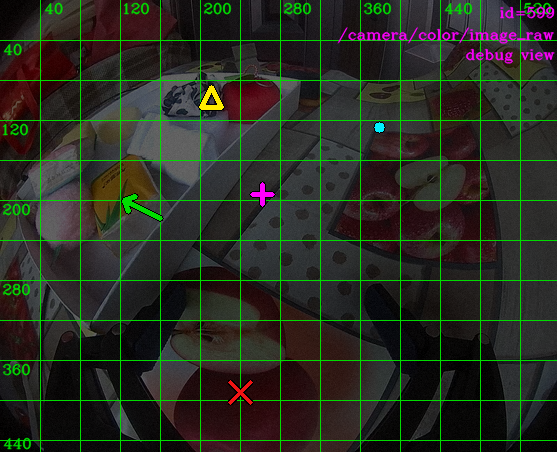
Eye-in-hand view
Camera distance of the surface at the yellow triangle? 6.4 inches
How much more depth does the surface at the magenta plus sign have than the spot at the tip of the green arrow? 1.9 inches
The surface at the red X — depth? 3.2 inches
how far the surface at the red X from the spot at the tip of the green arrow 5.1 inches
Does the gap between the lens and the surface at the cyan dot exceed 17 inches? No
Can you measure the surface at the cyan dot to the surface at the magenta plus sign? 7.7 inches
